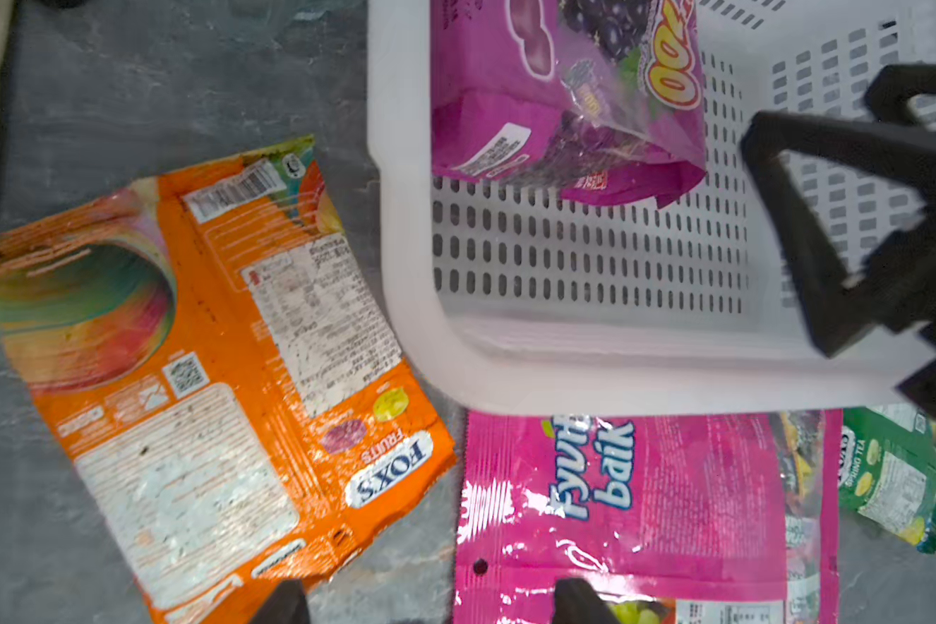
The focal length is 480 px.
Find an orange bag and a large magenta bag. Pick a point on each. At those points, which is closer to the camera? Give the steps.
Orange bag: at (212, 394), depth ≈ 17.1 cm
Large magenta bag: at (644, 538), depth ≈ 24.3 cm
Comparison: 17.1 < 24.3
Closer: orange bag
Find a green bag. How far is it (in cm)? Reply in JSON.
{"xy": [894, 481], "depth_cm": 35.4}
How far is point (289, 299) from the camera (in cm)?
18.3
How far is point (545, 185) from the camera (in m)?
0.241
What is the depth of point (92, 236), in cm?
16.5
